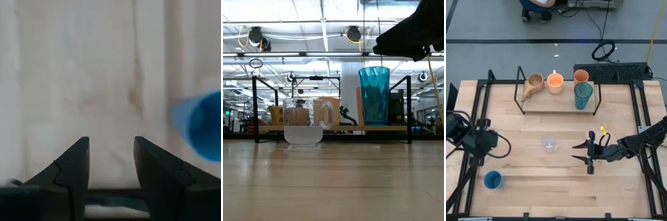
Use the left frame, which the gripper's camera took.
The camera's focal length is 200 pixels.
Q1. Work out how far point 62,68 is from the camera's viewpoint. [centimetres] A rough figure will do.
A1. Roughly 32 centimetres from the viewpoint.

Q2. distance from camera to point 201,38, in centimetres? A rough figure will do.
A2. About 32 centimetres from the camera.

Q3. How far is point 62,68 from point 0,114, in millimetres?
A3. Roughly 133 millimetres in a straight line.

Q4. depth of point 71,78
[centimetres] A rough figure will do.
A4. It's roughly 32 centimetres from the lens.

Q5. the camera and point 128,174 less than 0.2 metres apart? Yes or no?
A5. no

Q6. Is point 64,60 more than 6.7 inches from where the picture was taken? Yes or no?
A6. yes

